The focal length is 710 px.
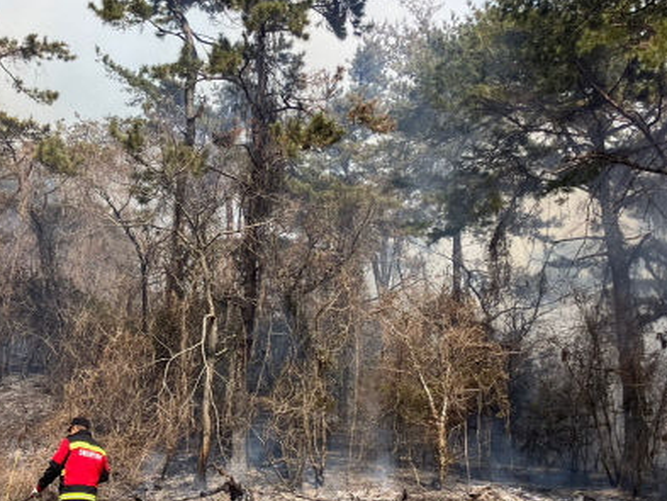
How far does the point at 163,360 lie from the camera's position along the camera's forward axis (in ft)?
54.8

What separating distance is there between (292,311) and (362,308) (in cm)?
177

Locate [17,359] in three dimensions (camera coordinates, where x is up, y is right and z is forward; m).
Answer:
(-4.13, -12.01, 25.73)

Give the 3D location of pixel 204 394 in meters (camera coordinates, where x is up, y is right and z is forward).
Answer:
(-3.48, -3.12, 16.70)

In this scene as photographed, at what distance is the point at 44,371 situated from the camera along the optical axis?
24182mm

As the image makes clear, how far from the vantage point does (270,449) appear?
60.6 feet

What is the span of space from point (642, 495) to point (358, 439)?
7.40m

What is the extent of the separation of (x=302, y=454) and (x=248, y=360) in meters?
2.80

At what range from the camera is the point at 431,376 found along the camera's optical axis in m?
17.7

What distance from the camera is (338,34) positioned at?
2111cm

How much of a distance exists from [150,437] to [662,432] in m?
14.4

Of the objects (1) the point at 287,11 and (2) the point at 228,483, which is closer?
(2) the point at 228,483

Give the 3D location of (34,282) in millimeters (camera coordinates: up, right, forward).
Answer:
(-1149, -10686, 24325)

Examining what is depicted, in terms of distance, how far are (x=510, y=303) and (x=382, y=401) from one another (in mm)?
7266

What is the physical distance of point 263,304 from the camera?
59.8 ft

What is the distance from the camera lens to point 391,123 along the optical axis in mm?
14225

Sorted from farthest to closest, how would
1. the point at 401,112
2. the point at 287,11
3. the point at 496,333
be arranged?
the point at 401,112 > the point at 496,333 > the point at 287,11

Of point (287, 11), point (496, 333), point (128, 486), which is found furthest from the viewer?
point (496, 333)

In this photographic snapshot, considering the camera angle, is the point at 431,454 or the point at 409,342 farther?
the point at 431,454

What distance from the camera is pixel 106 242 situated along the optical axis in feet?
78.7

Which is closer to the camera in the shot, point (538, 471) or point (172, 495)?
point (172, 495)

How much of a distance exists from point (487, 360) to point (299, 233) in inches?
254

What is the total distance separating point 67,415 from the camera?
16.0 metres
